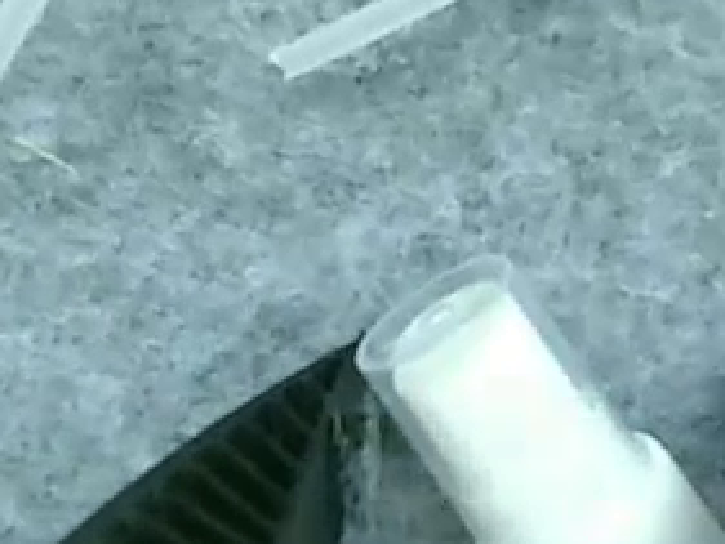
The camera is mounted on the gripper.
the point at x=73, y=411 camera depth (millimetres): 127
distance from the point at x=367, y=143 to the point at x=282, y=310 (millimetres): 20
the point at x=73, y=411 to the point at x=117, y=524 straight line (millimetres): 29
